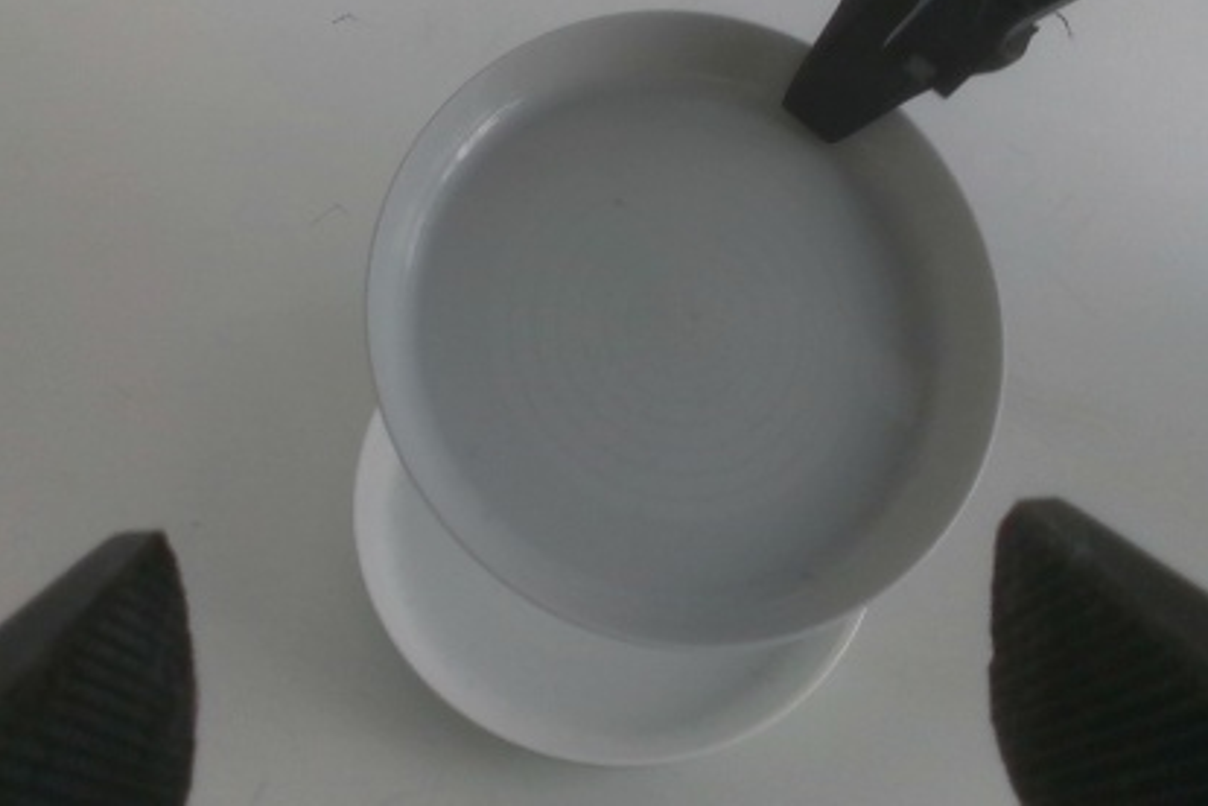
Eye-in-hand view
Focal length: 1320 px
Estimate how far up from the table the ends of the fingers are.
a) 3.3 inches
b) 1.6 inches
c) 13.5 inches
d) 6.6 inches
c) 13.5 inches
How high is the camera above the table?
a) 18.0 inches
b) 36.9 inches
a) 18.0 inches
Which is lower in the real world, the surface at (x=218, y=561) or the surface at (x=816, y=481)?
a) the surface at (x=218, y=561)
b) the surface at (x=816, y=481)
a) the surface at (x=218, y=561)
